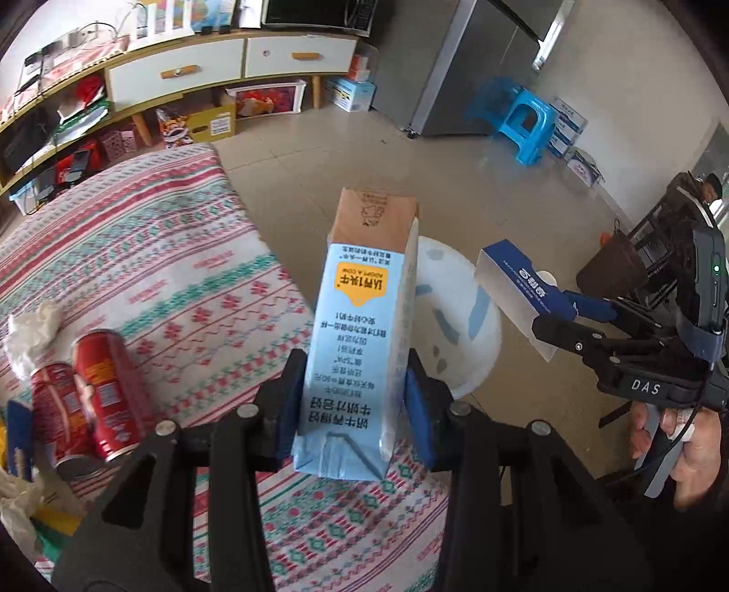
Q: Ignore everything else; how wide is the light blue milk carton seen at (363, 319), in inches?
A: Maybe 1.4 inches.
